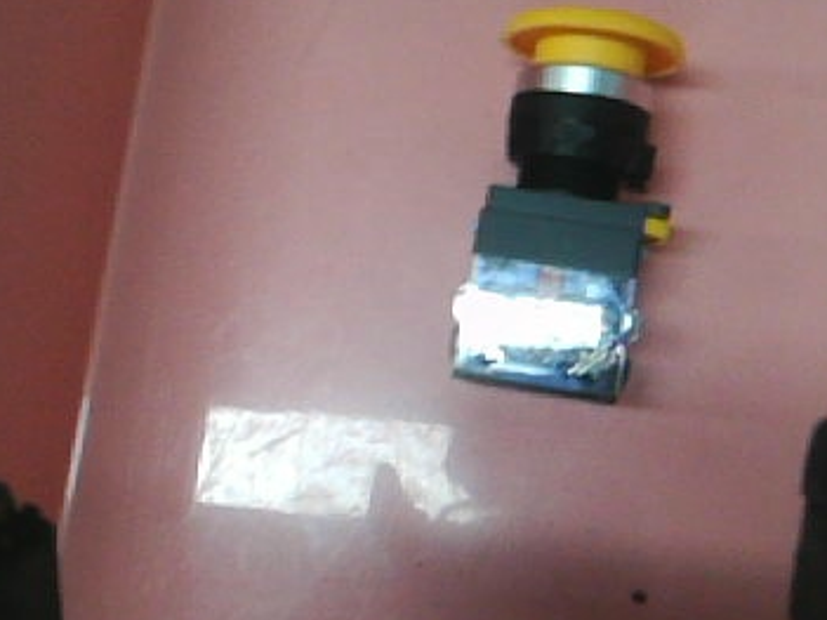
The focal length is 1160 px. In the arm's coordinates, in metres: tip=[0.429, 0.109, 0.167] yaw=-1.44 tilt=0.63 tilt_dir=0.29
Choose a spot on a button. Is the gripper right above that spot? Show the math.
Button: at (573, 234)
Where the gripper would land: (500, 556)
Gap right in the picture: about 0.019 m
Gap up in the picture: about 0.063 m
Picture right, in the arm's axes = (cos(yaw), sin(yaw)) = (cos(-1.44), sin(-1.44)) = (0.130, -0.991)
Picture up, in the arm's axes = (-sin(yaw), cos(yaw)) = (0.991, 0.130)
Move = gap right * picture right + gap up * picture up = 0.019 * (0.130, -0.991) + 0.063 * (0.991, 0.130) = (0.065, -0.011) m
New position = tip + move = (0.429, 0.109) + (0.065, -0.011) = (0.494, 0.098) m
Length of the move = sqrt(0.065^2 + (-0.011)^2) = 0.066 m
Lined up (within 0.02 m)? 0.066 >= 0.02, so no
